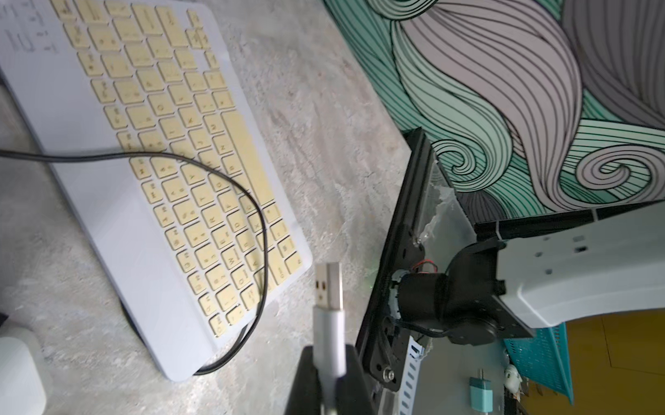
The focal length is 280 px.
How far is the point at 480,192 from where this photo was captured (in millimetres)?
606

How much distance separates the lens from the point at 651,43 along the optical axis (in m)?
0.352

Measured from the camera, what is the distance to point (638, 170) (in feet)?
1.519

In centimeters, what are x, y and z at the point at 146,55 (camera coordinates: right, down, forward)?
(-13.8, -10.5, 19.8)

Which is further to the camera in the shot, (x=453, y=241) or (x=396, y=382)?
(x=453, y=241)

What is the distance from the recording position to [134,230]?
0.576 feet

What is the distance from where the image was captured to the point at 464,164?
569 millimetres

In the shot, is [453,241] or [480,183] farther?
[480,183]

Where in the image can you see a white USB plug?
[330,286]

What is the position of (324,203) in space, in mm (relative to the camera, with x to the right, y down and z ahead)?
(-9, -5, 314)

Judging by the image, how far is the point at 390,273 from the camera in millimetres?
372

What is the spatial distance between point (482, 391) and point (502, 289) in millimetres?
330

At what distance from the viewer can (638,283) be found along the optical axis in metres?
0.203

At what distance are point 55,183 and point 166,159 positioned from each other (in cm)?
6.1

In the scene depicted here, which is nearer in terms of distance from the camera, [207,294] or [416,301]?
[207,294]

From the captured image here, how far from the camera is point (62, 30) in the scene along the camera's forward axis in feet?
0.539

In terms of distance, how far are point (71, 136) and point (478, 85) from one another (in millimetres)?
515

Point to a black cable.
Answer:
[85,158]

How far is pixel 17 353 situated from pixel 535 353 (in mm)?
796
